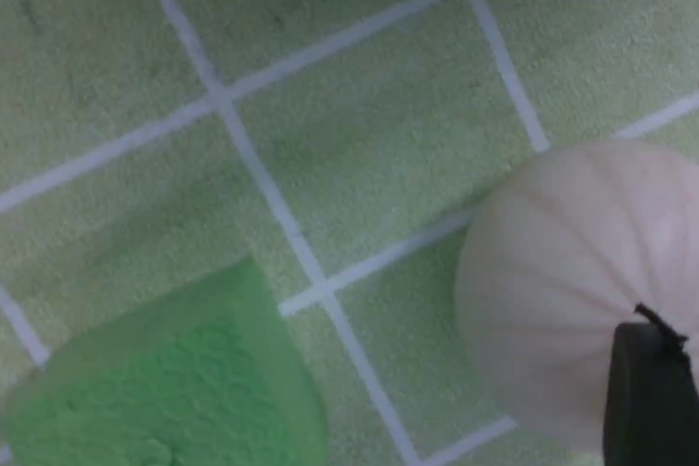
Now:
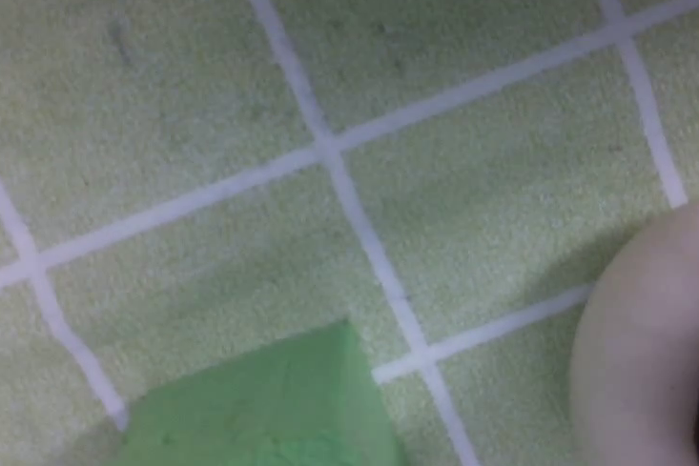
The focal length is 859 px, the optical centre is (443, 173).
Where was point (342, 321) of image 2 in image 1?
[246, 259]
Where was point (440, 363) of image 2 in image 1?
[338, 293]
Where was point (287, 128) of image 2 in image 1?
[182, 82]
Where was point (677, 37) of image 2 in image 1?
out of view
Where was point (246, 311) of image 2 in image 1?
[157, 252]
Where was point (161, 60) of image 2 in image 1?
[66, 28]
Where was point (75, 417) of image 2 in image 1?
[5, 369]
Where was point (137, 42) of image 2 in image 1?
[44, 13]
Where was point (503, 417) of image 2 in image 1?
[400, 335]
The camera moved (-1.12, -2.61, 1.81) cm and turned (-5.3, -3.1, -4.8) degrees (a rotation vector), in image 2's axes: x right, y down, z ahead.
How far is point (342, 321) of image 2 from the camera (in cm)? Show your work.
Match in image 1: (246, 259)
Lens distortion: small
With the camera's turn undone = (246, 259) rotated by (5.3, 3.1, 4.8) degrees = (292, 164)
Disparity in y = 164 - 321 = -157 px
Pixels from centre = 164 - 173 = -9 px
Depth = (focal length · move down - pixels from centre · move ahead) / disparity = (859 · (-2.61) - (-9) · 1.81) / (-157) = (-2241.99 - (-16.29)) / (-157) = -2225.7 / (-157) = 14.2 cm
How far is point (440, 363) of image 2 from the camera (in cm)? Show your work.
Match in image 1: (338, 293)
Lens distortion: small
With the camera's turn undone = (338, 293) rotated by (5.3, 3.1, 4.8) degrees = (379, 205)
Disparity in y = 205 - 363 = -158 px
Pixels from centre = 205 - 173 = 32 px
Depth = (focal length · move down - pixels from centre · move ahead) / disparity = (859 · (-2.61) - 32 · 1.81) / (-158) = (-2241.99 - 57.92) / (-158) = -2299.91 / (-158) = 14.6 cm
